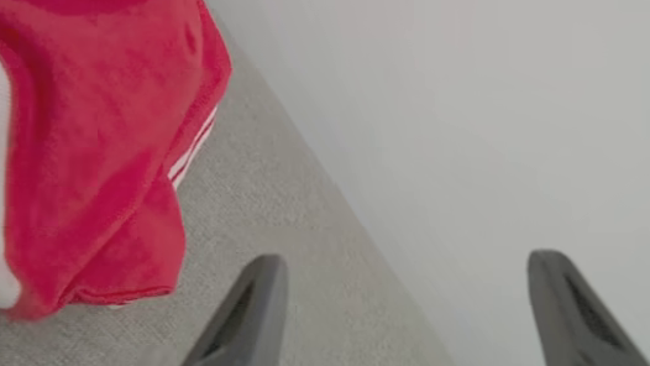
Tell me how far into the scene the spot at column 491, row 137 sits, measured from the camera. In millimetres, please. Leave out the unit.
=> 591
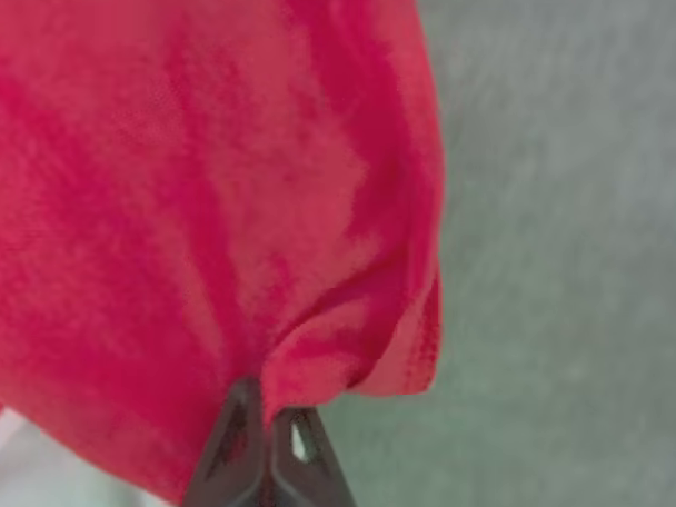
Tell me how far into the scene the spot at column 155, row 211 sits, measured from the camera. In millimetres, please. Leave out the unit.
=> 108
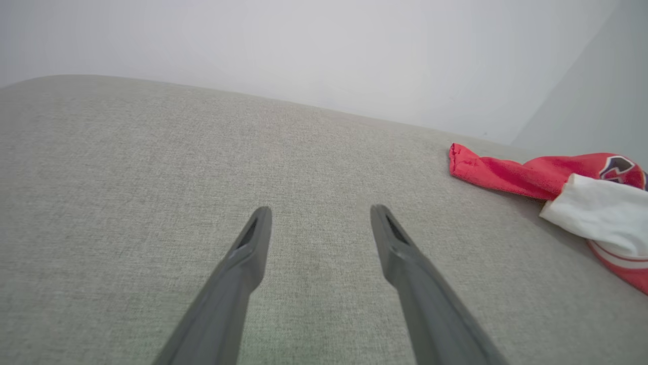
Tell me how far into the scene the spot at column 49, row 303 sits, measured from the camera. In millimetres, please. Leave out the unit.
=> 122
